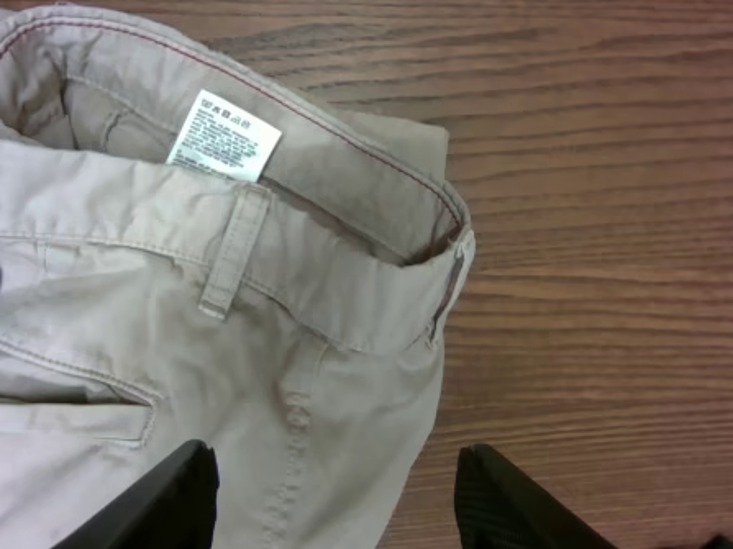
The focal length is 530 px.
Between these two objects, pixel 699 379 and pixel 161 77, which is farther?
pixel 699 379

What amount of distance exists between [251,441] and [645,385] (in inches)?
8.35

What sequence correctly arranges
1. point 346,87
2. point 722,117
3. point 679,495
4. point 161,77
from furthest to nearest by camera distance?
1. point 679,495
2. point 722,117
3. point 346,87
4. point 161,77

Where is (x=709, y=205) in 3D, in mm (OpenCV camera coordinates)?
(179, -36, 288)

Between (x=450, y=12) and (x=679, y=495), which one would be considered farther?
(x=679, y=495)

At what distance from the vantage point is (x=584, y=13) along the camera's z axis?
10.44 inches

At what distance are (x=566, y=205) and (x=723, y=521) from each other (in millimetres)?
209

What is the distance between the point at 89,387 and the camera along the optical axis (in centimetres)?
21.3

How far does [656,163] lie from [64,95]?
11.33 inches

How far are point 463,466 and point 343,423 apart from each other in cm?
15.8

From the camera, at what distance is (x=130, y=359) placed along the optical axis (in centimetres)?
21.5

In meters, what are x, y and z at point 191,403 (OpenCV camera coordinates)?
(-0.075, 0.055, 0.222)

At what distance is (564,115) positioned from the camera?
270 mm

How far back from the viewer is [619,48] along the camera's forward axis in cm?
27.0

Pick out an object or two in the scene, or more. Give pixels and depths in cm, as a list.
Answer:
- beige trousers (143, 361): 21.6 cm
- waistband (305, 264): 23.1 cm
- white label (225, 140): 22.9 cm
- wooden table (602, 82): 27.1 cm

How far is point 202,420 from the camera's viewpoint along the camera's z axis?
0.224 meters

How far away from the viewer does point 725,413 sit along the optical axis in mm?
306

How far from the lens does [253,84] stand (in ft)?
0.753
